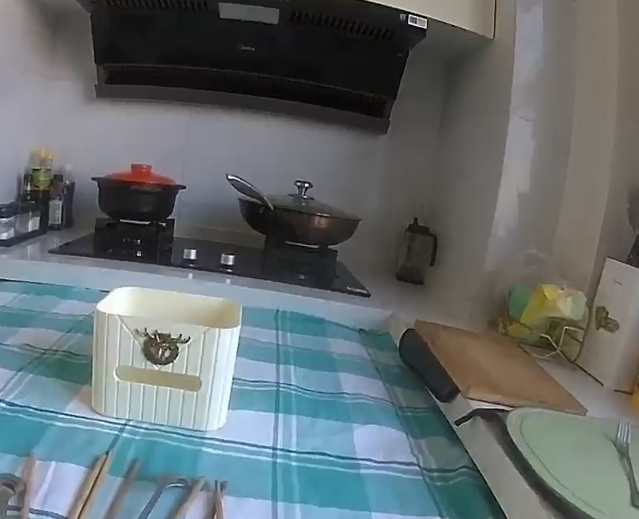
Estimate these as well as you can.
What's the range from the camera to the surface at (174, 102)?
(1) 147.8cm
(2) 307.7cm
(1)

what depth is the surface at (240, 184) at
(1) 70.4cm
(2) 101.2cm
(2)

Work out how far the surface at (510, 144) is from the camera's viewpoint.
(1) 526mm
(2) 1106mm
(2)

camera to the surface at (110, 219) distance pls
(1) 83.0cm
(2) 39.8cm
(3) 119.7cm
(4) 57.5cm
(3)

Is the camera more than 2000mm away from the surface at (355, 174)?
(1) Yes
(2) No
(2)

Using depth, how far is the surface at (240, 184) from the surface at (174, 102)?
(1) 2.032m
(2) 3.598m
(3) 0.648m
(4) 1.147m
(3)

